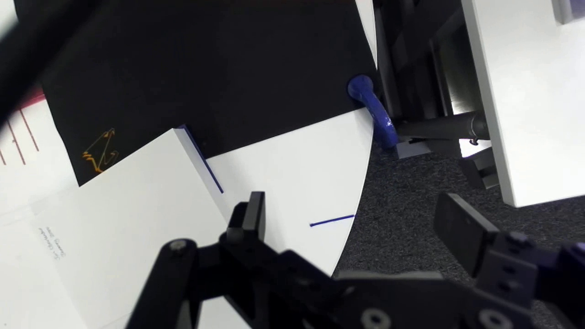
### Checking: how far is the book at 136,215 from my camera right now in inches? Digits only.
15.8

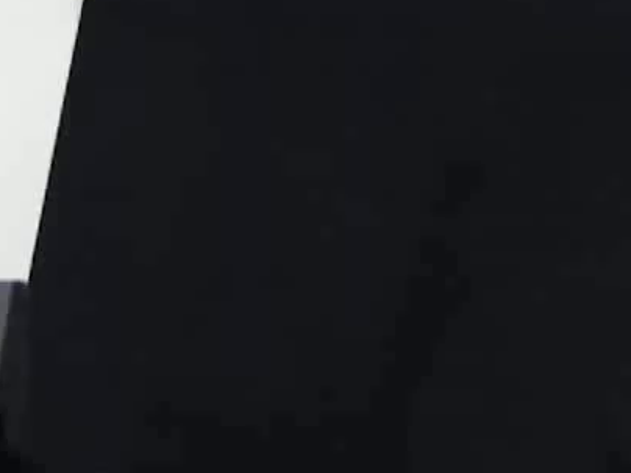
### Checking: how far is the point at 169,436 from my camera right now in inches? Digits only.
22.3

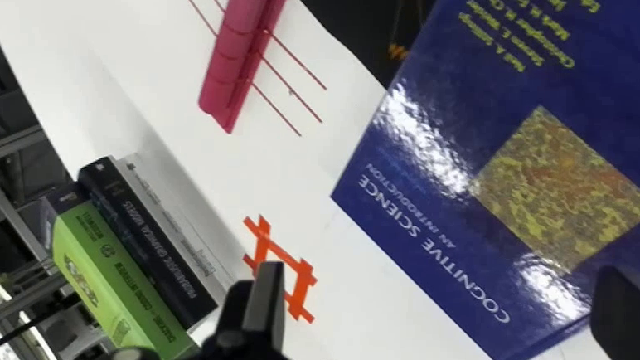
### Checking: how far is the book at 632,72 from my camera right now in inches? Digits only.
9.9

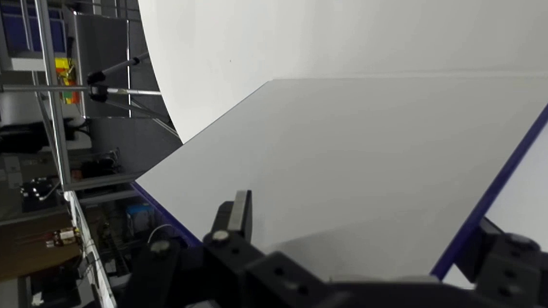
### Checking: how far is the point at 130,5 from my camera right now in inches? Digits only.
143.9

